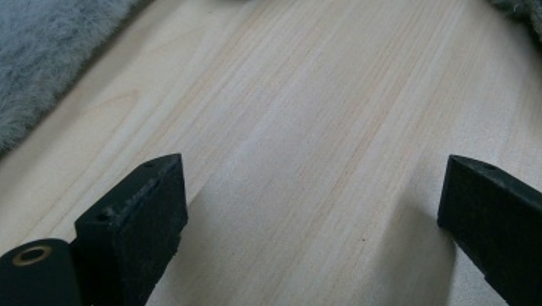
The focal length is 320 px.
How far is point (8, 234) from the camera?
4.13 inches

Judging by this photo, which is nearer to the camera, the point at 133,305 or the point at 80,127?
the point at 133,305

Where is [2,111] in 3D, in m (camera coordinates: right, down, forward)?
(-0.101, -0.016, 0.123)

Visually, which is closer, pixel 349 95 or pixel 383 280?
pixel 383 280

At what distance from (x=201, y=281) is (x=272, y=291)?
0.021 metres

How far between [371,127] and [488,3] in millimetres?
98

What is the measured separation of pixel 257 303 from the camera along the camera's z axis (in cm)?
9.3

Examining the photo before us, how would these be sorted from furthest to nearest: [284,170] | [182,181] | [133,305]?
[284,170] > [182,181] > [133,305]

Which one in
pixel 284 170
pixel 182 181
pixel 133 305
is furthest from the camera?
pixel 284 170

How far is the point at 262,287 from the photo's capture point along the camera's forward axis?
0.095 meters

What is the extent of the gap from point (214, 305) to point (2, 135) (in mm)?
101

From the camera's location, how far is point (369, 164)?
0.112m

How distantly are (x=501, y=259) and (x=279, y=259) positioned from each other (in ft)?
0.189

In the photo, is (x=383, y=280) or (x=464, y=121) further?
(x=464, y=121)

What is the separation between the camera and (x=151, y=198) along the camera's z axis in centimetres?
7.1

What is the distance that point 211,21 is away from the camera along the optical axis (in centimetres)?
14.8

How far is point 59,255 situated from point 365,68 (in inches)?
4.73

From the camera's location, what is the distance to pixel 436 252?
0.321 feet

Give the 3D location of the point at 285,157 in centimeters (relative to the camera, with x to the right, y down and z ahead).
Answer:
(0.5, 0.2, 11.5)

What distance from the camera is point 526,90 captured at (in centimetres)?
12.5

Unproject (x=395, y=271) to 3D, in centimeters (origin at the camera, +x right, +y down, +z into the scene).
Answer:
(3.8, 3.6, 9.6)

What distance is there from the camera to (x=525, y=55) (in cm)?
13.4

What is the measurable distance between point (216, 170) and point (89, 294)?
0.188 ft
